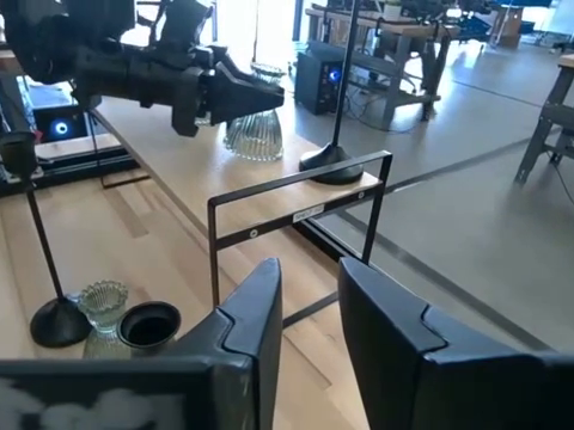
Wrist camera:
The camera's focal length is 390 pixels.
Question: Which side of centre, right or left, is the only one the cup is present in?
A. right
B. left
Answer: B

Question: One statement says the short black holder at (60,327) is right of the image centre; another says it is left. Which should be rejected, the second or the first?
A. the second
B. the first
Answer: B

